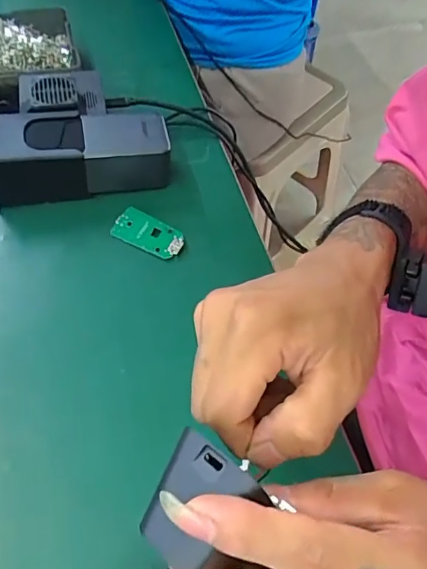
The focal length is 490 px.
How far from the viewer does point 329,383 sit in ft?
0.681

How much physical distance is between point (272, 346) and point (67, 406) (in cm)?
20.9

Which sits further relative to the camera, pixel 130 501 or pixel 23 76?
pixel 23 76

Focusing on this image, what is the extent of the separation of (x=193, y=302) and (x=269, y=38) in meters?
0.477

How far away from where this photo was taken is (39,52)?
509mm

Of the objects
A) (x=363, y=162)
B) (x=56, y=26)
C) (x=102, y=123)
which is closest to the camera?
(x=102, y=123)

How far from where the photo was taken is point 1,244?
0.423 m

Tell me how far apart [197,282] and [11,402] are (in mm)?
167

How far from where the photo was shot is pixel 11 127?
1.361 ft

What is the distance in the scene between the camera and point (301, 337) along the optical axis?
0.205 meters

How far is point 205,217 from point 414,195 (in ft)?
0.596

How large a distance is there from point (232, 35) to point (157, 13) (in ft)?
0.354

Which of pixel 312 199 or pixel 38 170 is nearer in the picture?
pixel 38 170

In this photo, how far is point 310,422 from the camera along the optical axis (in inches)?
7.88

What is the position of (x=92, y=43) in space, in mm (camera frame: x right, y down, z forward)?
(-149, -296, 596)

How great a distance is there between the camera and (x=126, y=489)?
340 mm

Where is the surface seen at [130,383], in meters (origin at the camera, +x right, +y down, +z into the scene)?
(-0.061, 0.073, 0.368)

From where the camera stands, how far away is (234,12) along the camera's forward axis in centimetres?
66.7

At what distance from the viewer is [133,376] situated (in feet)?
1.219

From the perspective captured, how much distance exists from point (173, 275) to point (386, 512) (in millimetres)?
262

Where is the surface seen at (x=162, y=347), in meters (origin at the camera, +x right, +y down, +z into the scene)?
(-0.040, 0.049, 0.384)

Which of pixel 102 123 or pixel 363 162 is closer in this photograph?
pixel 102 123

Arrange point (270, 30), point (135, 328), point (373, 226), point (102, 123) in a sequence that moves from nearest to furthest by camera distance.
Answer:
1. point (373, 226)
2. point (135, 328)
3. point (102, 123)
4. point (270, 30)
